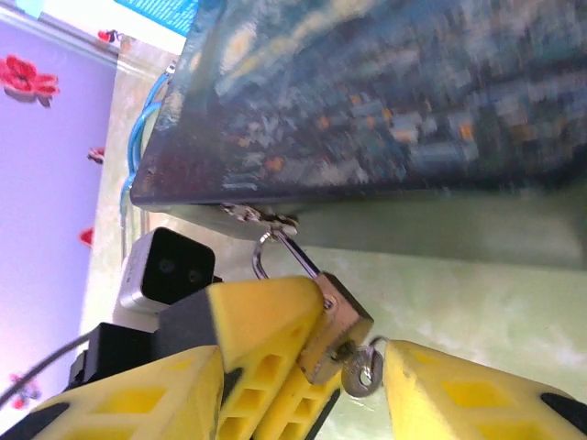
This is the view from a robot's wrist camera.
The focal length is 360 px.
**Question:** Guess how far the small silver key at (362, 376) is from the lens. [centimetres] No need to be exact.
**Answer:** 11 centimetres

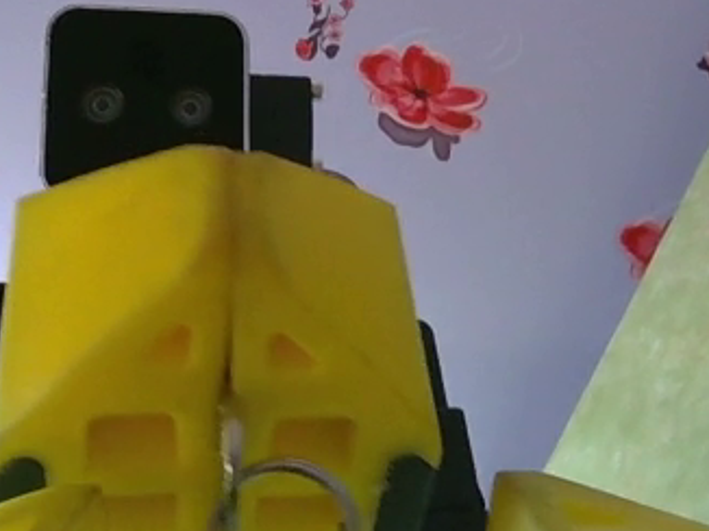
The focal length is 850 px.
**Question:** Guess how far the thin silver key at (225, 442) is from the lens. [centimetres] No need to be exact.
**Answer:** 9 centimetres

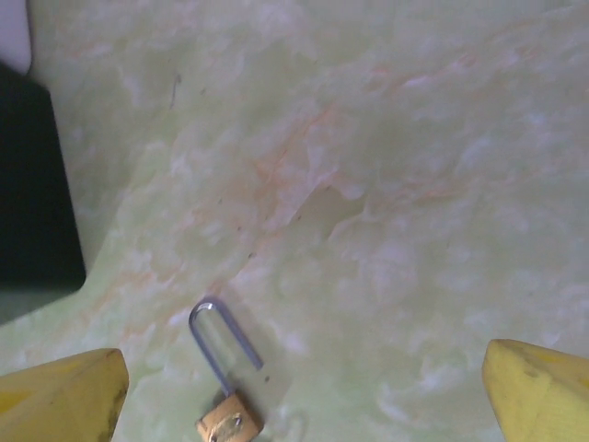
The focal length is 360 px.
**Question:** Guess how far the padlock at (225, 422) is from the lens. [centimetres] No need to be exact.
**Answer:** 20 centimetres

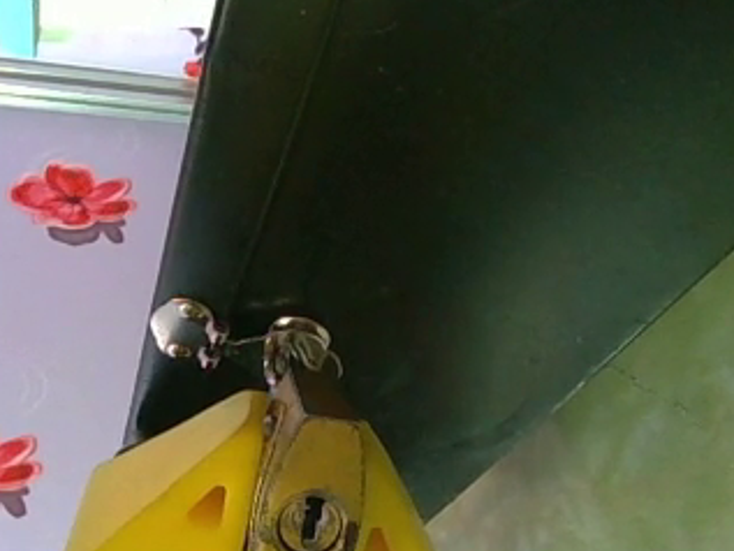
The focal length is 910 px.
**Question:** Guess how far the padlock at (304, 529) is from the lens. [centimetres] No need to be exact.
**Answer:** 11 centimetres

